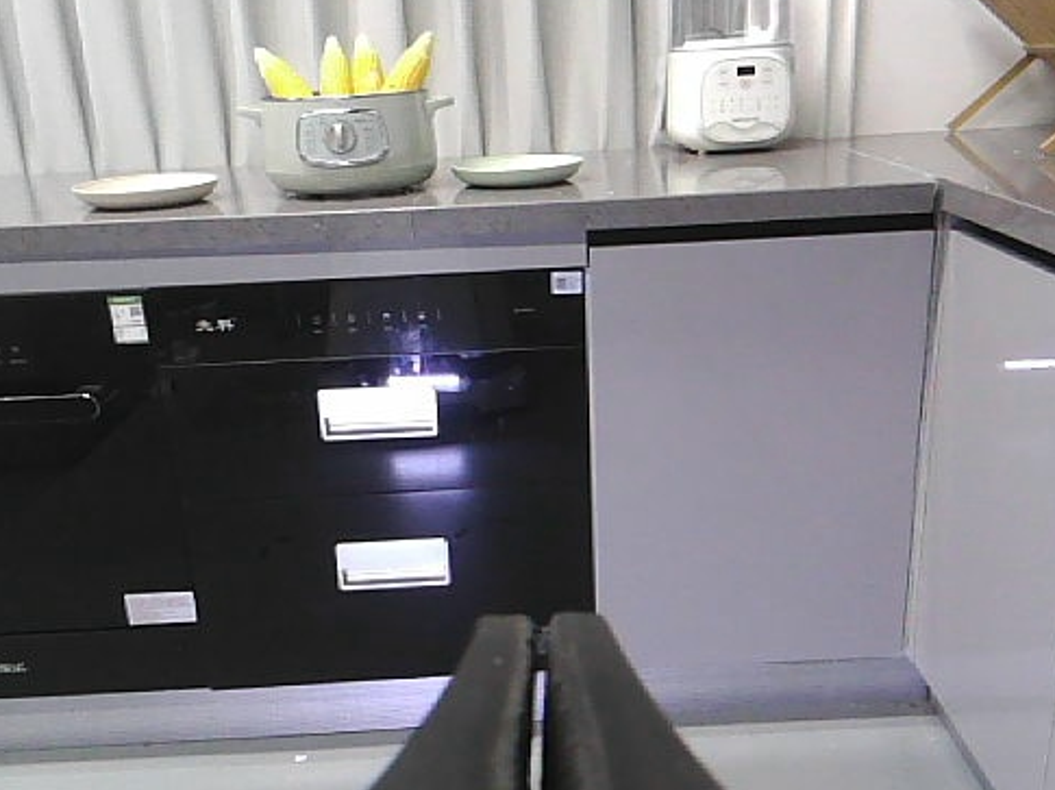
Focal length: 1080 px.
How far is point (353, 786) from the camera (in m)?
1.58
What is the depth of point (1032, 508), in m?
1.19
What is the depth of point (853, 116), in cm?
198.6
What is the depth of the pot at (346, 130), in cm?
139.5
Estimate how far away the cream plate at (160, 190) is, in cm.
143.5
